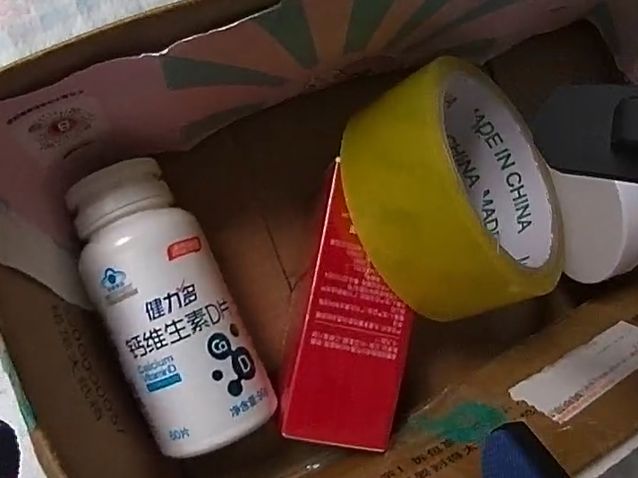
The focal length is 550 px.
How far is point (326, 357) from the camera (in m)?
0.195
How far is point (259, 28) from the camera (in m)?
0.159
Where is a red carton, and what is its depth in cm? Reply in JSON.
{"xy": [343, 337], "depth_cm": 19.6}
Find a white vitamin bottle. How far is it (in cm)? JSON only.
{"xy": [164, 311], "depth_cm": 18.3}
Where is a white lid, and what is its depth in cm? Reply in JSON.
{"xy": [607, 234], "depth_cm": 19.3}
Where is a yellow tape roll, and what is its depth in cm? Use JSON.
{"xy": [423, 203], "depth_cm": 17.0}
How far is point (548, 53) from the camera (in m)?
0.249
